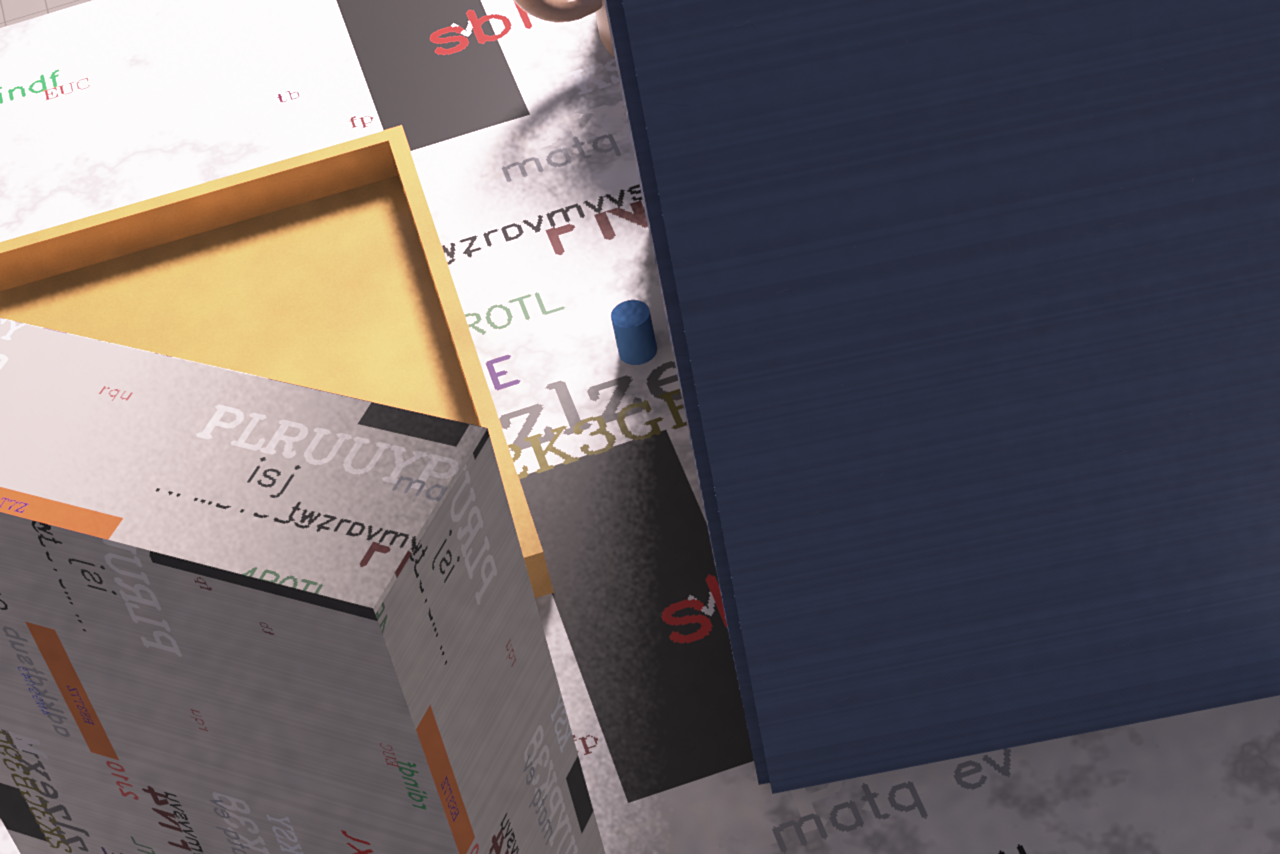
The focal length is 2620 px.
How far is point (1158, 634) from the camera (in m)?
0.764
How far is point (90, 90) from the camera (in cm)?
108.4
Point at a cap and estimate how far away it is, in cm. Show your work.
Location: (634, 332)
Opposite edges: (627, 300), (640, 364)
Span in pixels = sqrt((640 - 627)**2 + (364 - 300)**2) = 65 px
True span ~ 2.3 cm
Distance from the camera = focal length * true span / span in pixels = 2620 * 2.3 / 65 = 92.7 cm
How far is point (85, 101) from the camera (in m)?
1.080
